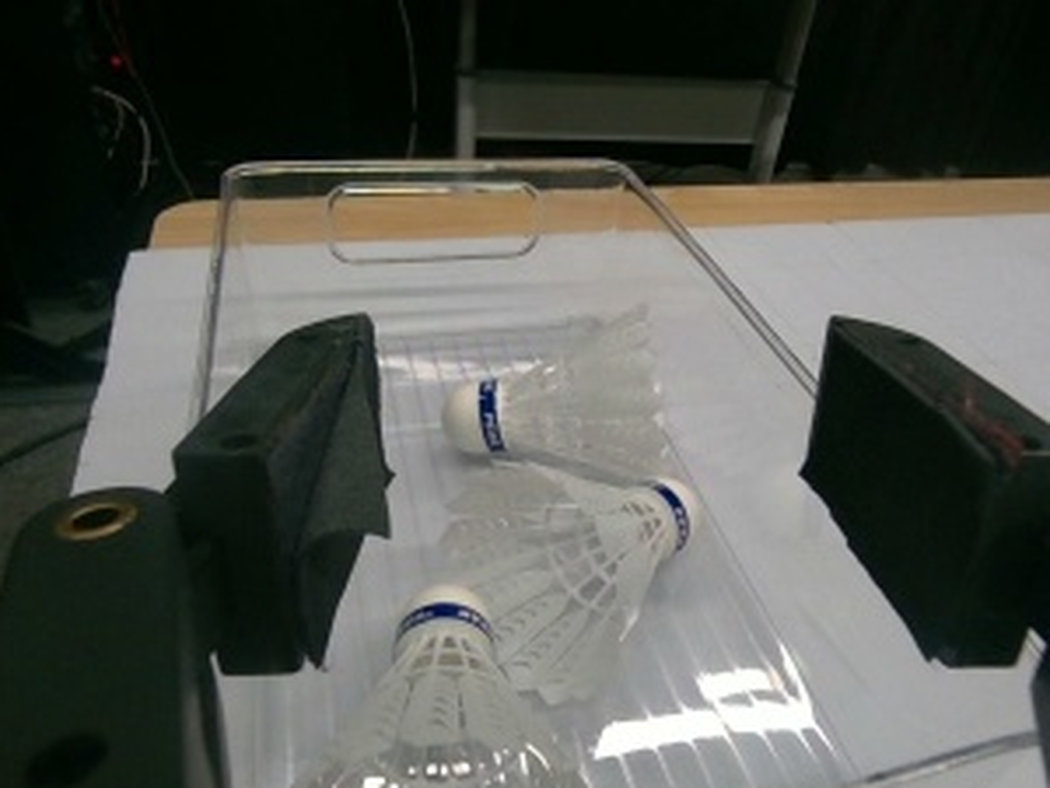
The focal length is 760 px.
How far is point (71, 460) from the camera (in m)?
1.155
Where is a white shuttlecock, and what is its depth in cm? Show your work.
Location: (558, 541)
Edges: (452, 503), (639, 607)
Size in pixels = √((639 − 452)² + (607 − 503)²) = 214 px
Actual size ≈ 6.0 cm
Depth = focal length × actual size ÷ size in pixels = 760 × 6.0 ÷ 214 = 21.3 cm
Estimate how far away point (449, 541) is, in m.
0.219
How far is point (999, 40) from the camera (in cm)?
143.1
